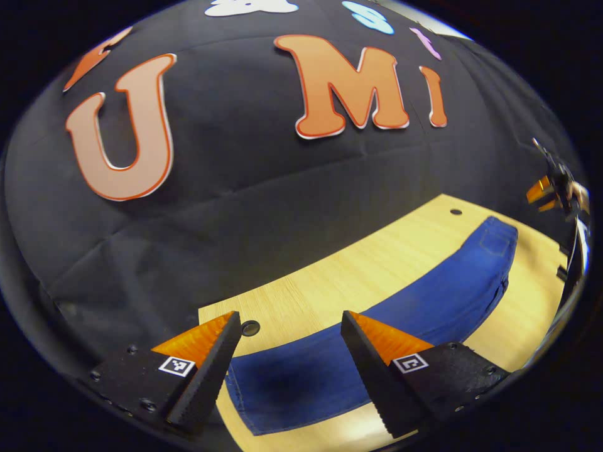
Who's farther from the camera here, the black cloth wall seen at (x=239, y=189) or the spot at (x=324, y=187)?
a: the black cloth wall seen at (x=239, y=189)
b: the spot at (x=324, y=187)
b: the spot at (x=324, y=187)
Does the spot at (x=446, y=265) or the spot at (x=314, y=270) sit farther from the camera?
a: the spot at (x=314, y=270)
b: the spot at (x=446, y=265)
a: the spot at (x=314, y=270)
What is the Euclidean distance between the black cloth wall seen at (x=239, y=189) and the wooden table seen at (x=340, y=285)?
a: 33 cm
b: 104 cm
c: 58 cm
a: 33 cm
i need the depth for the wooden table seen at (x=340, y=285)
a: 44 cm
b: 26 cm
a: 44 cm
